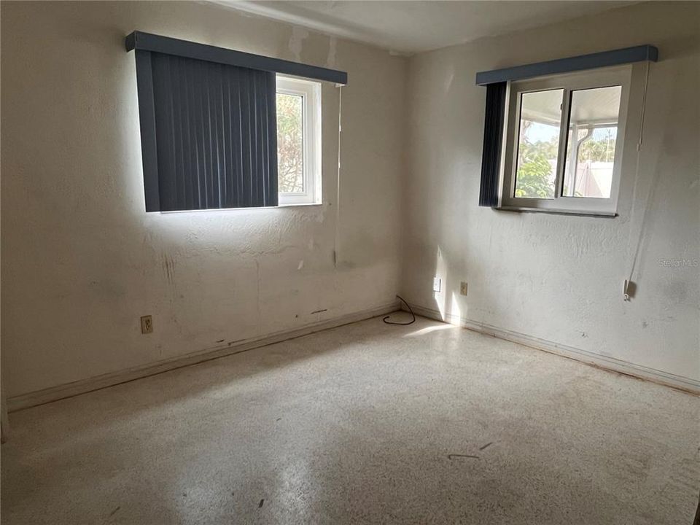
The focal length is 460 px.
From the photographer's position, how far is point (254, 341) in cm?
328

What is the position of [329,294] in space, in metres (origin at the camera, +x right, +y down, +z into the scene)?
(-0.17, 0.25, 3.71)

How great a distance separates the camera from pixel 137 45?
2.40 metres

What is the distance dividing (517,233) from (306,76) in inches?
73.5

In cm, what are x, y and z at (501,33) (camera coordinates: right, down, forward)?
(107, -162, 328)

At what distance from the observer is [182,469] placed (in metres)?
1.92

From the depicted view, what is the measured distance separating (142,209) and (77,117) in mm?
558

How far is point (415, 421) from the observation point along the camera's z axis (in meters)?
2.32

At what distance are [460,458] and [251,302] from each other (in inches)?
69.8

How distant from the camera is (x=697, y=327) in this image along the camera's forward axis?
2.64m

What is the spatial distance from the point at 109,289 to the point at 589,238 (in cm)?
295

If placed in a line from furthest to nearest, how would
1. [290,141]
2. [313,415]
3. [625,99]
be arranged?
1. [290,141]
2. [625,99]
3. [313,415]

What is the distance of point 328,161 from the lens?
3.52 metres

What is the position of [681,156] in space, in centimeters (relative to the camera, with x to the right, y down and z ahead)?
(187, -60, 261)

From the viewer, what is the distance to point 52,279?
7.84 feet

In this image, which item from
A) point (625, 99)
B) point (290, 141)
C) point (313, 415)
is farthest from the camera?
point (290, 141)

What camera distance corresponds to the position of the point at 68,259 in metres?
2.43

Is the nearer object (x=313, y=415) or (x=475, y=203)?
(x=313, y=415)

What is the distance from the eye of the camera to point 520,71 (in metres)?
3.14

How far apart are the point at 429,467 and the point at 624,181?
2091mm

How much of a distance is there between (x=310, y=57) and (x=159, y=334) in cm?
213

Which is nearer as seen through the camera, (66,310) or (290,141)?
(66,310)

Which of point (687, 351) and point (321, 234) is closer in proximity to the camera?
point (687, 351)
